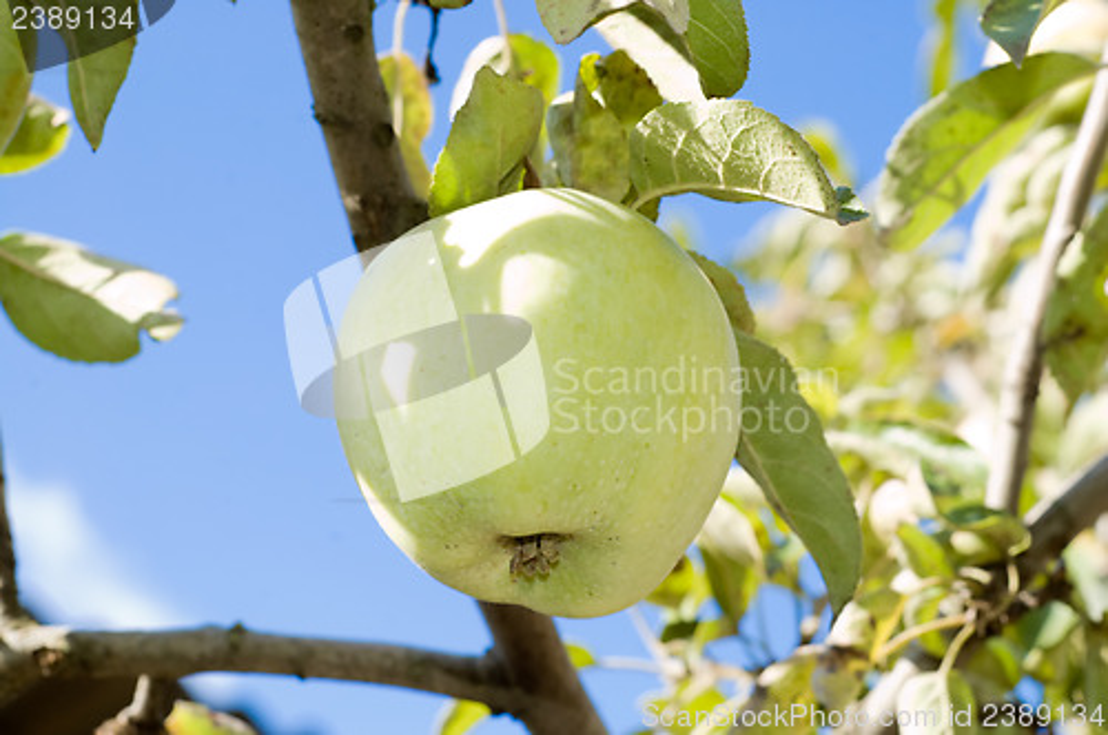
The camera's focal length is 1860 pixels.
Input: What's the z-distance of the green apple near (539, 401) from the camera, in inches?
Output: About 12.2 in.
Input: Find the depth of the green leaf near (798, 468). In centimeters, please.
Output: About 37.5 cm.
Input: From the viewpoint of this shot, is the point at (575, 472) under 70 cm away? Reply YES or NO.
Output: YES.
